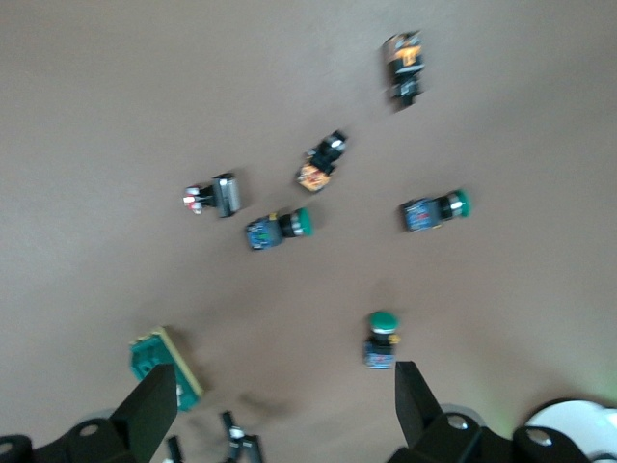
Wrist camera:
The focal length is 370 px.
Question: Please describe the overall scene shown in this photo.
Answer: Several small parts resembling electronic switches or push-buttons are scattered across a plain greyish surface, some of them with green caps. A larger teal block-like part lies toward the lower left. Black gripper parts are visible along the bottom edge, and the image is somewhat blurry.

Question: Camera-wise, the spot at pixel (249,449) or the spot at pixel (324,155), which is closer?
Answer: The spot at pixel (324,155), it seems.

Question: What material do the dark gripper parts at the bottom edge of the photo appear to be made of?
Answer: They appear to be made of black plastic.

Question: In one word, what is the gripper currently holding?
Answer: Nothing

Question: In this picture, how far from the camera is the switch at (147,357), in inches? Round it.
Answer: I'd estimate 19 inches.

